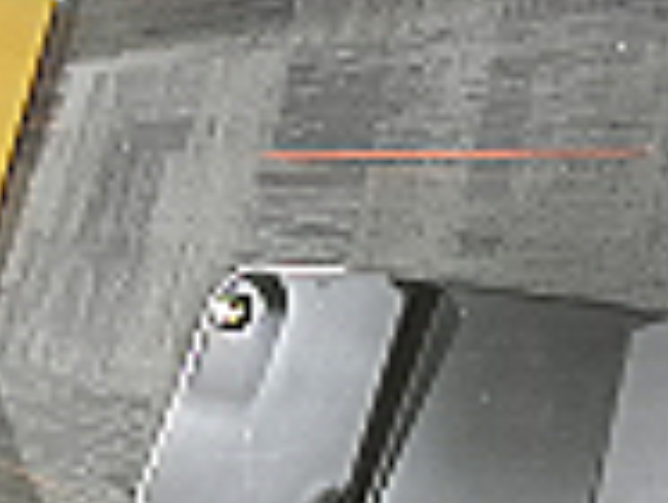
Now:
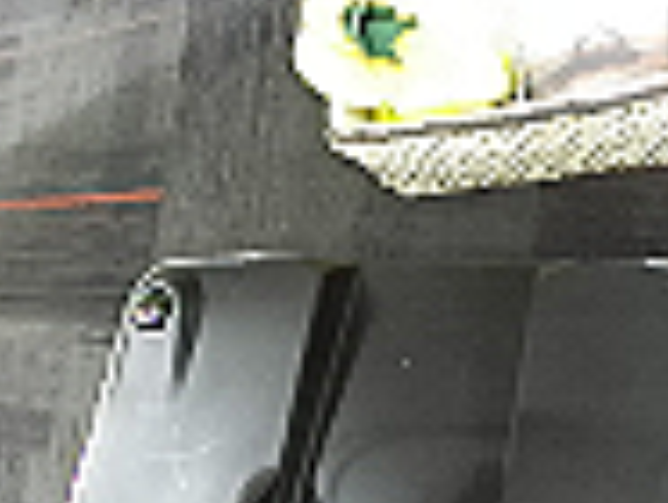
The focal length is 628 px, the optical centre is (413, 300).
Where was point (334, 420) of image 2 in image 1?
[406, 443]
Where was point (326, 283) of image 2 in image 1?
[410, 307]
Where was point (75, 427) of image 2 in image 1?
[137, 408]
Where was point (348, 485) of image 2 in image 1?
out of view
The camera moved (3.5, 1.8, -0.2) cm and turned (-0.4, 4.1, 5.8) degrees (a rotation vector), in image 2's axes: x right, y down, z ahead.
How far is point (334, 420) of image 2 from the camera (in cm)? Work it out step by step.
Same point in image 1: (406, 443)
Lens distortion: small
Without the rotation = (406, 443) rotated by (0.4, -4.1, -5.8) degrees = (375, 441)
Parallax in x = 375 − 334 = 41 px
Pixels from centre = 375 − 413 = -38 px
Depth = (focal length × move right − pixels from centre × move ahead) ÷ parallax = (628 × 3.5 − (-38) × (-0.2)) ÷ 41 = (2198 − 7.6) ÷ 41 = 2190.4 ÷ 41 = 53.4 cm
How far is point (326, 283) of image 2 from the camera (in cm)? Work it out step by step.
Same point in image 1: (410, 307)
Lens distortion: small
Without the rotation = (410, 307) rotated by (0.4, -4.1, -5.8) degrees = (366, 305)
Parallax in x = 366 − 326 = 40 px
Pixels from centre = 366 − 413 = -47 px
Depth = (focal length × move right − pixels from centre × move ahead) ÷ parallax = (628 × 3.5 − (-47) × (-0.2)) ÷ 40 = (2198 − 9.4) ÷ 40 = 2188.6 ÷ 40 = 54.7 cm
